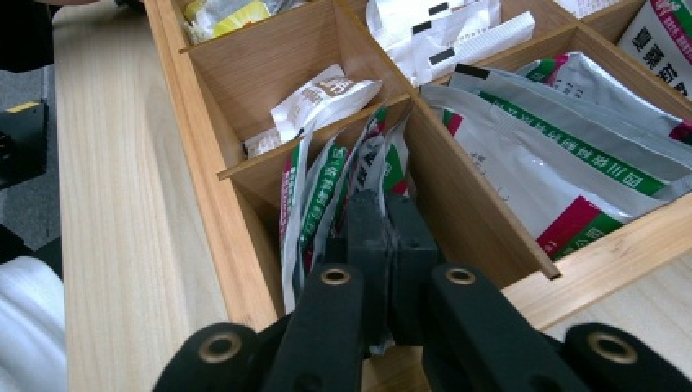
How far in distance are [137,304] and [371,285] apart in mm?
149

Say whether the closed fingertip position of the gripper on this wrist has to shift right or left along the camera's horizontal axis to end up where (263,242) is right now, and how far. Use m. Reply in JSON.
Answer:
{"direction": "left", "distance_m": 0.037}

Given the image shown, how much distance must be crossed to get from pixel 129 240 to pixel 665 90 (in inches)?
9.43

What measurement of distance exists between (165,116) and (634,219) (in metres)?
0.248

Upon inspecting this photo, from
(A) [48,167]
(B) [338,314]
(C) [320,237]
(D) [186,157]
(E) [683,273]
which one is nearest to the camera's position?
(B) [338,314]

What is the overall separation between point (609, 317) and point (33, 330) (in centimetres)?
30.8

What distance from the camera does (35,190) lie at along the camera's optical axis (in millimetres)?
1006

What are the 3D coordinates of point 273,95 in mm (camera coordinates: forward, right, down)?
(184, -37, -52)

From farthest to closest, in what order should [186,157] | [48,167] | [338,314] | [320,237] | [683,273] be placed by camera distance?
[48,167], [683,273], [186,157], [320,237], [338,314]

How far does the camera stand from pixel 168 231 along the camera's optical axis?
192mm

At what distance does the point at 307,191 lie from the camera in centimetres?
11.2

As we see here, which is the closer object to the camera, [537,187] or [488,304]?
[488,304]

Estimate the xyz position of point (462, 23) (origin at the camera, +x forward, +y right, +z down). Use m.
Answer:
(0.154, 0.051, -0.075)

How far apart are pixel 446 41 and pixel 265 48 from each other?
0.080 meters

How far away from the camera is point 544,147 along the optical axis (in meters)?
0.107

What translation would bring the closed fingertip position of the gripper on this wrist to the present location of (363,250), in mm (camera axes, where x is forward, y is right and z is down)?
(-37, -5, 5)

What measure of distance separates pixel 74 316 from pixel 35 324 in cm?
7.1

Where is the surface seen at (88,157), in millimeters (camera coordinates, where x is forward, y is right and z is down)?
(224, -163, -24)

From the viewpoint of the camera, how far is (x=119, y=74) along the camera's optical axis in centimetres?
26.0

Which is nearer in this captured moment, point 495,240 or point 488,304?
point 488,304

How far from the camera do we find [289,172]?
114 mm

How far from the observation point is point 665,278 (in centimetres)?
15.4

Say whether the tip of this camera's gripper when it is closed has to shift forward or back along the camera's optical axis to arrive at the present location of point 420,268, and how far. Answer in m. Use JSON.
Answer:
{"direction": "back", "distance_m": 0.037}

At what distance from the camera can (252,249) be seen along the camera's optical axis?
3.96 inches

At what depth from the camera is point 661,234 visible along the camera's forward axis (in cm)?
9.1

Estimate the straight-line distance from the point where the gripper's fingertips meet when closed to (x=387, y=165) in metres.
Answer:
0.026

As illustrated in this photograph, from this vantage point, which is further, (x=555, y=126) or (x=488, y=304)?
(x=555, y=126)
